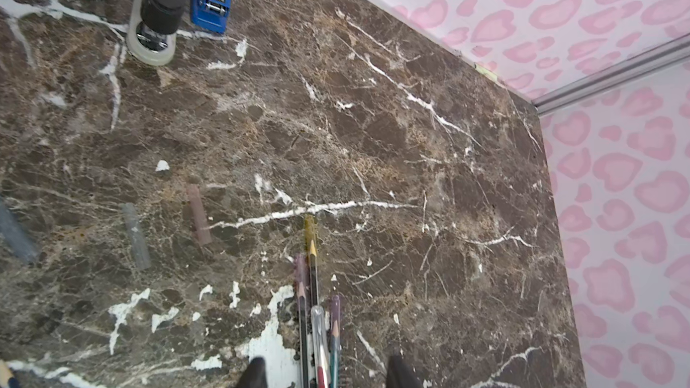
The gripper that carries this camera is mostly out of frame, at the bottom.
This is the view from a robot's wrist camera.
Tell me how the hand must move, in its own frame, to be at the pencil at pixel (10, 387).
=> 18.4 centimetres to the left, 10.1 centimetres down, 6.3 centimetres forward
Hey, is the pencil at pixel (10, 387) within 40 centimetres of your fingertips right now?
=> Yes
